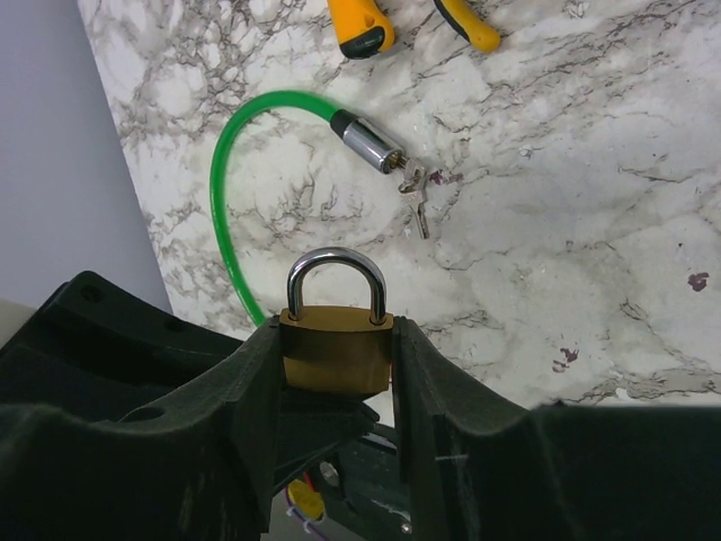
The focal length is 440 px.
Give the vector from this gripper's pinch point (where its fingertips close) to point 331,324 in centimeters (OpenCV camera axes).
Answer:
(-0.4, -0.4, -1.0)

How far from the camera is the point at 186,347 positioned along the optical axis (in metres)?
0.168

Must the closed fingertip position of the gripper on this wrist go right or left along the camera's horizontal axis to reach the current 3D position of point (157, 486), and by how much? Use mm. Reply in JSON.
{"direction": "left", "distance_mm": 19}

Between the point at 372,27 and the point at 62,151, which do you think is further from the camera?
the point at 62,151

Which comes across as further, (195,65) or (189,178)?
(189,178)

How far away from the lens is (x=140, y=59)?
1.671 ft

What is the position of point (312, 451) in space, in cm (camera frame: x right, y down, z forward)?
(-1.8, 6.3, 15.7)

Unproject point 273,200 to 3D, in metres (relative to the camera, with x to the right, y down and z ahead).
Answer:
(-0.085, -0.069, 0.413)

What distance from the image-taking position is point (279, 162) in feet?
1.279

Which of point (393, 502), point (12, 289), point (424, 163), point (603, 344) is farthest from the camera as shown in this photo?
point (12, 289)

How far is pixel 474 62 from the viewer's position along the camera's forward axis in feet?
0.810

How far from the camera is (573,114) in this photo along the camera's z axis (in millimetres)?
221

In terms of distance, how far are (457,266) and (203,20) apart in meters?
0.332

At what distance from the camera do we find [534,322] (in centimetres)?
27.0

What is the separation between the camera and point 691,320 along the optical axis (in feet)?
0.697

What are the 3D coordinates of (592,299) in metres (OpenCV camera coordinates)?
(0.126, 0.014, 0.242)

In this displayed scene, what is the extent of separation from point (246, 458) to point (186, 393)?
18mm

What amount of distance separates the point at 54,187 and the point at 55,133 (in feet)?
0.248

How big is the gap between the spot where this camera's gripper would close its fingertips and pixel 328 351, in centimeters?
1.3

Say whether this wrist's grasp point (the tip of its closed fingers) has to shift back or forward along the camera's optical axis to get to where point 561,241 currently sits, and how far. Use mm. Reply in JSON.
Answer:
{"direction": "forward", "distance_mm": 95}

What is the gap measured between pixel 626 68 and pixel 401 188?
138mm

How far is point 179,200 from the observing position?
545 millimetres

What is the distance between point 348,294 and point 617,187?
22.3 cm

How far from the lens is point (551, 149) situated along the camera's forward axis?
0.764 ft

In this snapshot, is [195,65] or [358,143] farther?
[195,65]

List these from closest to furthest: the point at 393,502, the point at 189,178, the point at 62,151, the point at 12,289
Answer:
the point at 393,502, the point at 189,178, the point at 12,289, the point at 62,151

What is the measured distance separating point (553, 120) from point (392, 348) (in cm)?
16.2
